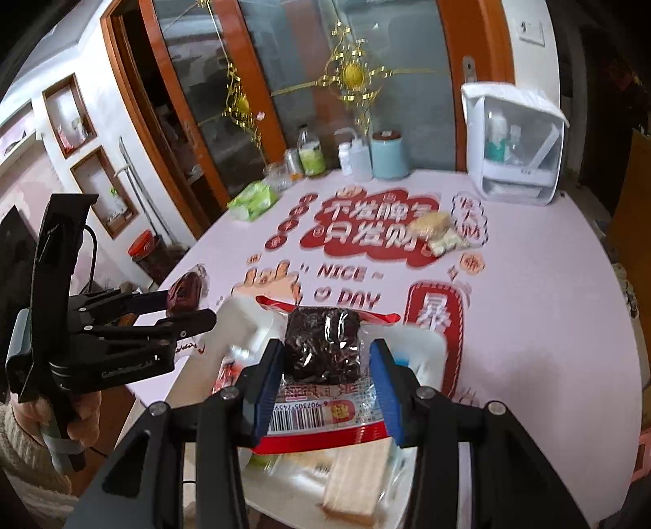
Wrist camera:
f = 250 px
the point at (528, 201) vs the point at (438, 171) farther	the point at (438, 171)
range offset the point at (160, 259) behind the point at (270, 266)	30 inches
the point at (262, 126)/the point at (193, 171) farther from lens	the point at (193, 171)
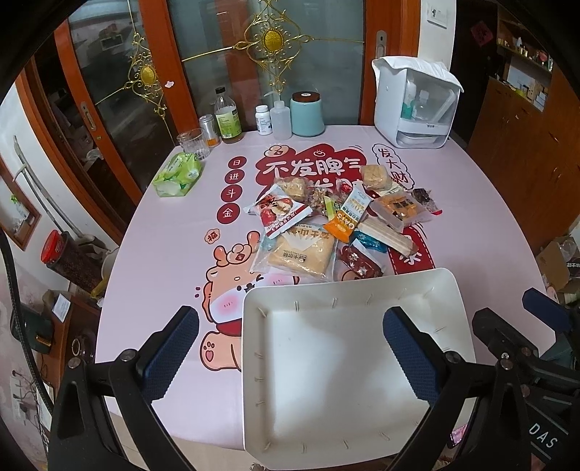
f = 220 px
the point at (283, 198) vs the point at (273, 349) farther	the point at (283, 198)
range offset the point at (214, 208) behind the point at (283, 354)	7 inches
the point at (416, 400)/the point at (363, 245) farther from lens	the point at (363, 245)
